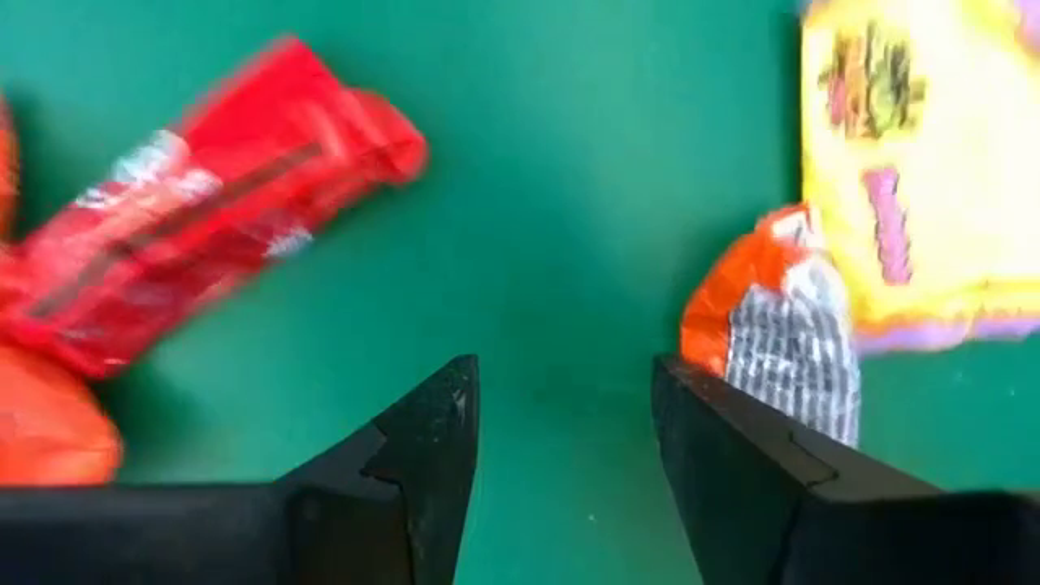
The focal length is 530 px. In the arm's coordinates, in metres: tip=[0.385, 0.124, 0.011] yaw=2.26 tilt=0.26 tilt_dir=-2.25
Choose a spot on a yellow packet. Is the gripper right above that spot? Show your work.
Yellow packet: at (918, 169)
Spot straight below the gripper: (566, 367)
Error right in the picture: about 0.073 m
Error up in the picture: about 0.043 m
Picture right, in the arm's axes = (cos(yaw), sin(yaw)) = (cos(2.26), sin(2.26)) = (-0.636, 0.772)
Picture up, in the arm's axes = (-sin(yaw), cos(yaw)) = (-0.772, -0.636)
Move = error right * picture right + error up * picture up = 0.073 * (-0.636, 0.772) + 0.043 * (-0.772, -0.636) = (-0.080, 0.029) m
Target = tip + move = (0.385, 0.124) + (-0.080, 0.029) = (0.305, 0.153) m
Distance to move = sqrt((-0.080)^2 + 0.029^2) = 0.085 m
Lined up (within 0.02 m)? 0.085 >= 0.02, so no
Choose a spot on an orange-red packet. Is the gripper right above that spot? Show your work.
Orange-red packet: at (779, 340)
Spot straight below the gripper: (566, 367)
Error right in the picture: about 0.041 m
Error up in the picture: about 0.009 m
Picture right, in the arm's axes = (cos(yaw), sin(yaw)) = (cos(2.26), sin(2.26)) = (-0.636, 0.772)
Picture up, in the arm's axes = (-sin(yaw), cos(yaw)) = (-0.772, -0.636)
Move = error right * picture right + error up * picture up = 0.041 * (-0.636, 0.772) + 0.009 * (-0.772, -0.636) = (-0.033, 0.026) m
Target = tip + move = (0.385, 0.124) + (-0.033, 0.026) = (0.352, 0.150) m
Distance to move = sqrt((-0.033)^2 + 0.026^2) = 0.042 m
Lined up (within 0.02 m)? 0.042 >= 0.02, so no
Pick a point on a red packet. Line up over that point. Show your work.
Red packet: at (213, 202)
Spot straight below the gripper: (566, 367)
Error right in the picture: about -0.067 m
Error up in the picture: about 0.036 m
Picture right, in the arm's axes = (cos(yaw), sin(yaw)) = (cos(2.26), sin(2.26)) = (-0.636, 0.772)
Picture up, in the arm's axes = (-sin(yaw), cos(yaw)) = (-0.772, -0.636)
Move = error right * picture right + error up * picture up = -0.067 * (-0.636, 0.772) + 0.036 * (-0.772, -0.636) = (0.015, -0.075) m
Target = tip + move = (0.385, 0.124) + (0.015, -0.075) = (0.400, 0.049) m
Distance to move = sqrt(0.015^2 + (-0.075)^2) = 0.076 m
Lined up before the move (within 0.02 m)? 0.076 >= 0.02, so no
